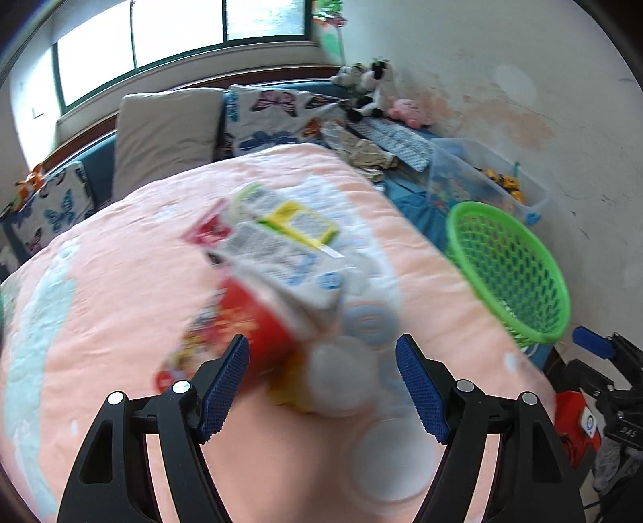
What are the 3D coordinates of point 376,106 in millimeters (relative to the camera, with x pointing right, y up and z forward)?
(271, 809, 982)

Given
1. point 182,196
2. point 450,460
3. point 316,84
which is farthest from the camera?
point 316,84

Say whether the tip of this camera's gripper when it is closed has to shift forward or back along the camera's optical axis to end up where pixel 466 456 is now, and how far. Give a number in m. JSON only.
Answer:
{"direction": "back", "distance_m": 0.088}

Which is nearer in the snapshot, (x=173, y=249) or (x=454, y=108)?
(x=173, y=249)

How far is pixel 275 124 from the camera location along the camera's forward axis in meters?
0.950

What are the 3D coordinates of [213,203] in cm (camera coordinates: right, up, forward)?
(-16.8, 11.0, 35.1)

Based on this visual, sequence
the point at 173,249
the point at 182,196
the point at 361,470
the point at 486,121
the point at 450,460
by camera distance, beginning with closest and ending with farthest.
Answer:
the point at 450,460, the point at 361,470, the point at 173,249, the point at 182,196, the point at 486,121

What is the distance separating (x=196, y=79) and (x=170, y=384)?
1858mm

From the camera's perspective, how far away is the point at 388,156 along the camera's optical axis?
98.7 centimetres

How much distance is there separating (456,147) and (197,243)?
3.264 feet

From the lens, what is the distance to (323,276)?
187 millimetres

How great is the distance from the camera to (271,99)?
35.38 inches

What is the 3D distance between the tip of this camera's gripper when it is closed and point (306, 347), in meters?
0.056

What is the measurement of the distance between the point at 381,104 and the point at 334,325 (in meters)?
1.177

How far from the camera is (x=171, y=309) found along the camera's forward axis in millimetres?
233

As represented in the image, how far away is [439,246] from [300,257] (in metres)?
0.673

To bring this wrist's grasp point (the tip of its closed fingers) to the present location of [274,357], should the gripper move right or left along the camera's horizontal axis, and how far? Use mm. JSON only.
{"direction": "left", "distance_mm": 32}

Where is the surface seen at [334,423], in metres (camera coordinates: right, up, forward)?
(0.011, -0.121, 0.175)

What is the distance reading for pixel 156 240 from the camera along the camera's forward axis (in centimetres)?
30.1

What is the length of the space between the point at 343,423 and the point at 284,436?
4.9cm

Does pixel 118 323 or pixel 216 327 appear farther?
pixel 118 323

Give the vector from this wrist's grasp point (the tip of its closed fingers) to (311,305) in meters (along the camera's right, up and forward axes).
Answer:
(-0.006, 0.012, 0.048)

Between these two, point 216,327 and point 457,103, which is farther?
point 457,103

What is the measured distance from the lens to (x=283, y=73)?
1125 millimetres

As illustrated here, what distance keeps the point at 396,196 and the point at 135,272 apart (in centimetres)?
88.5

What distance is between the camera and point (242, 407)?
179 millimetres

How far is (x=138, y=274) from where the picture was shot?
26.2cm
